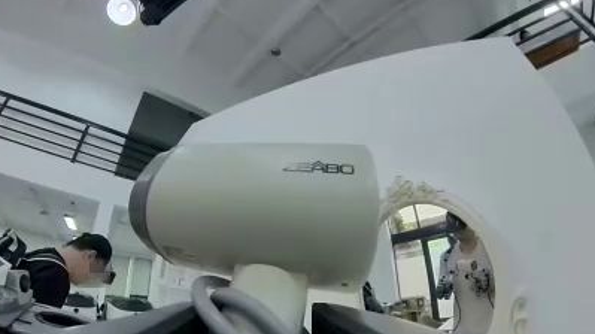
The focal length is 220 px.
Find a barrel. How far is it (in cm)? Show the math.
Position in the image: (254, 210)
Edge pixels: (255, 262), (256, 143)
Size in the image = sqrt((256 - 255)^2 + (262 - 143)^2) = 119 px
Real size ≈ 5.1 cm
Distance from the camera = focal length * real size / size in the image = 220 * 5.1 / 119 = 9.4 cm
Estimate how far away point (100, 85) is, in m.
3.36
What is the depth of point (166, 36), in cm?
383.8
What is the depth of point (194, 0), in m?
3.27
